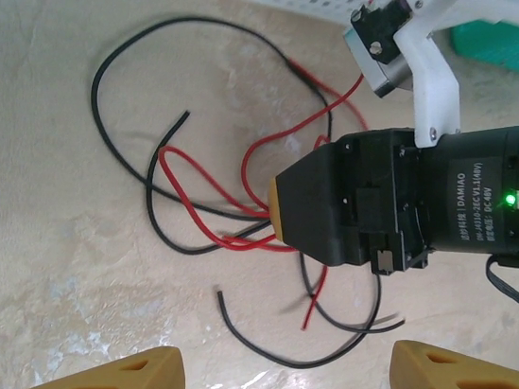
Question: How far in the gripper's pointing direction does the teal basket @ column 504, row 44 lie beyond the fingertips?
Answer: Looks like 0.301 meters.

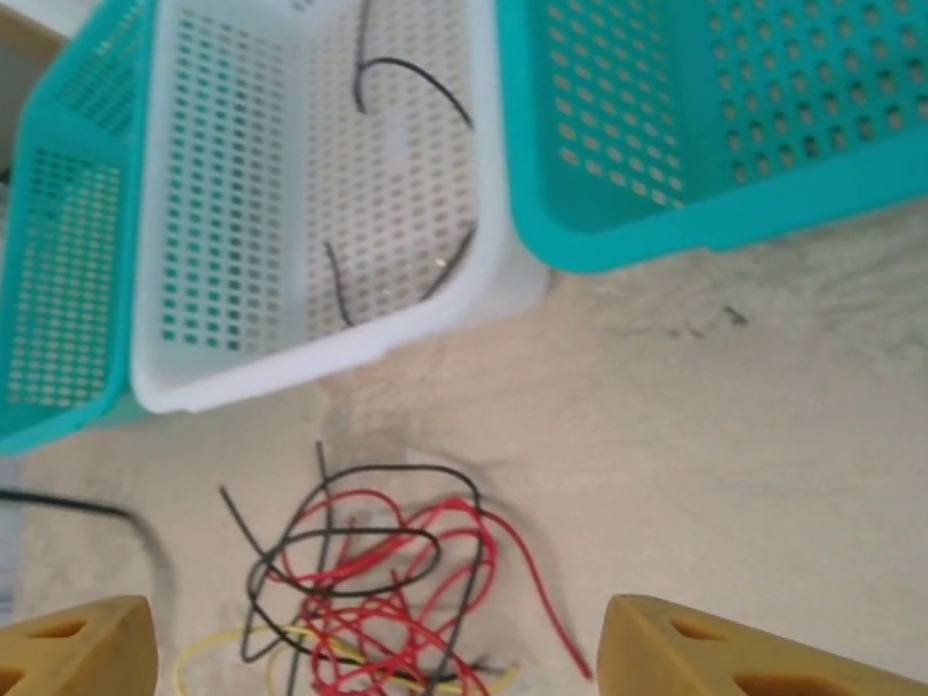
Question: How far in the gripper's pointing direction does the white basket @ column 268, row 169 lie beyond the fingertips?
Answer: Looks like 0.439 meters.

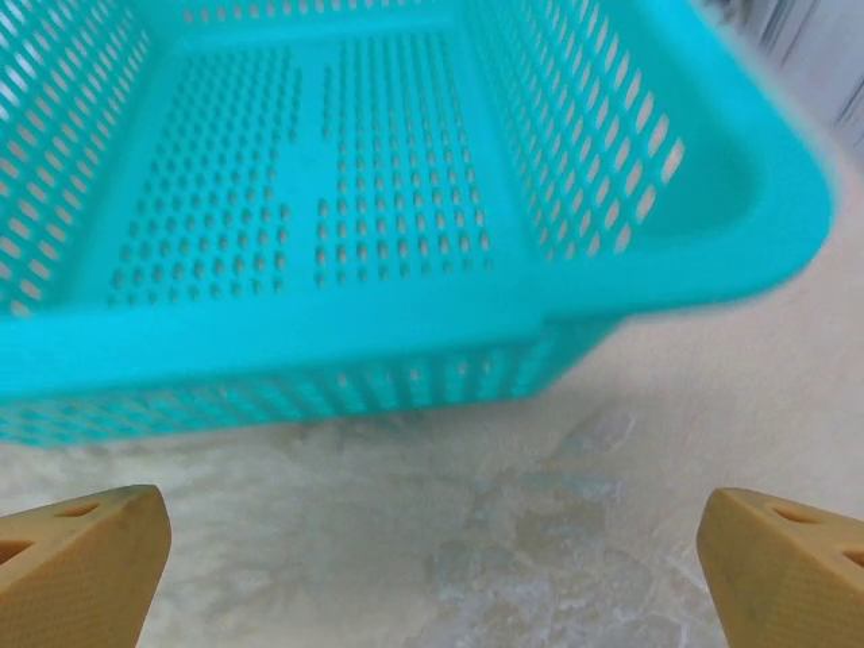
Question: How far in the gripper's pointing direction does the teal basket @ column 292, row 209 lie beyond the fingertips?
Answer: Looks like 0.179 meters.

